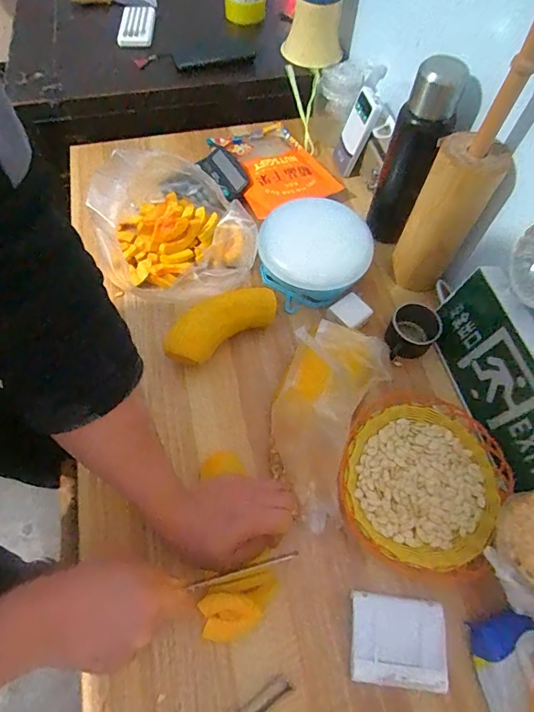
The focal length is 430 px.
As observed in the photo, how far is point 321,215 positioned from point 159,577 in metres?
0.56

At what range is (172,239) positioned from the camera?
67.1 centimetres

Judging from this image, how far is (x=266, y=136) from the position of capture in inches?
34.52

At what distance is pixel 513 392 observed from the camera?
54.5cm

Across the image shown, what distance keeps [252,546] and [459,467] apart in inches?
11.06

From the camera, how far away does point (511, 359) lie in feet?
1.77

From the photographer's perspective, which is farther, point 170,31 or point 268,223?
point 170,31

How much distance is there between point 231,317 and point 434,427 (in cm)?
31.0

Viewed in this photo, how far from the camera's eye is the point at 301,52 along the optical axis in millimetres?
1021

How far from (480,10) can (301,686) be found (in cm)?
84.9

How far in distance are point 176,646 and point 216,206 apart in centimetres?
64.5

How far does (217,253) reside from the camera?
66.6 cm

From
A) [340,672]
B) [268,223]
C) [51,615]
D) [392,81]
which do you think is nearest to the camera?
[51,615]

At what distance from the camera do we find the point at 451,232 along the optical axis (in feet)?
1.97

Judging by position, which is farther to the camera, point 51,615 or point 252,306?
point 252,306

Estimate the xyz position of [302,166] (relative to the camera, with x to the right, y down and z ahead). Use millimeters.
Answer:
(67, -367, 802)

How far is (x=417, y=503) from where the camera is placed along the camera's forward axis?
547 mm

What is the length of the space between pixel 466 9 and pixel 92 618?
0.85 meters

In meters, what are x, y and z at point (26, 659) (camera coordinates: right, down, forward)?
(-0.193, 0.240, 0.365)

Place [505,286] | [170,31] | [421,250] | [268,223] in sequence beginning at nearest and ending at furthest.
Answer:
[505,286] < [421,250] < [268,223] < [170,31]

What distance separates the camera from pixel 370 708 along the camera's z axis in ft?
1.55

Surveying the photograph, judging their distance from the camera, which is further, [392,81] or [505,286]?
[392,81]

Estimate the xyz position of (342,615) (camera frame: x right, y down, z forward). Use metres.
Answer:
(0.084, 0.286, 0.507)
